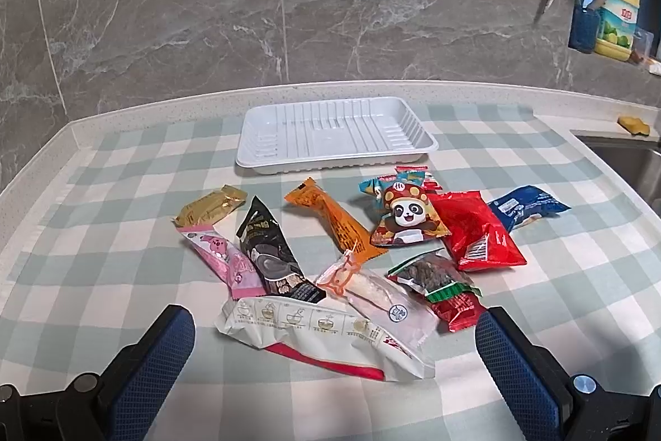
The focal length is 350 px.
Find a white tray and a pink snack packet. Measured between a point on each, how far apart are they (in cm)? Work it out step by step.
White tray: at (343, 132), depth ≈ 62.3 cm
Pink snack packet: at (231, 266), depth ≈ 34.3 cm
Offset across the image ≈ 23.7 cm
Depth offset = 62.3 - 34.3 = 28.0 cm
Total distance = √(offset across the image² + depth offset²) = √(23.7² + 28.0²) = 36.7 cm
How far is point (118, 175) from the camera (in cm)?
52.1
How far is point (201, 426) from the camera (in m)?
0.22
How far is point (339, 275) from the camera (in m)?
0.34
